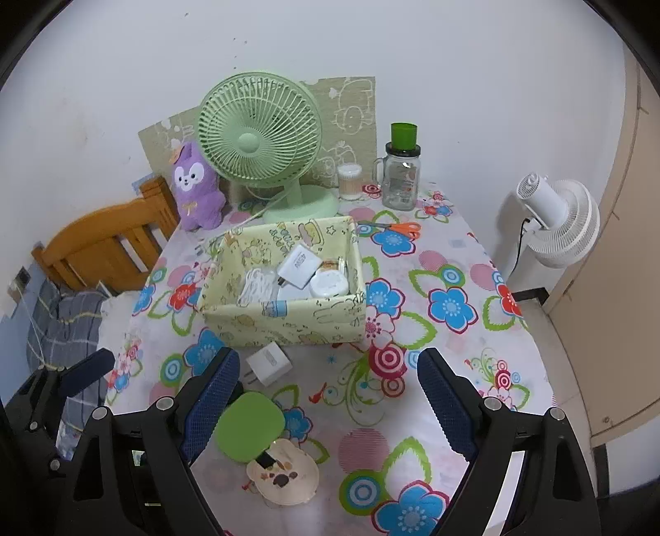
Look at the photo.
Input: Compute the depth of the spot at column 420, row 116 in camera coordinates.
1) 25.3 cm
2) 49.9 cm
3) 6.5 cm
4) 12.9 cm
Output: 2
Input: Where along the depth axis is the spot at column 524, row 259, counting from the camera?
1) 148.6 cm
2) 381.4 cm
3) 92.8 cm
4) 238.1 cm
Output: 3
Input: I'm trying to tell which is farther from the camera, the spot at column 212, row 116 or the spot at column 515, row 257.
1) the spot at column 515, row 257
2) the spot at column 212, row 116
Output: 1
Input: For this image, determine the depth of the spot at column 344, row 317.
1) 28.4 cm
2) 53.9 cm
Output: 1
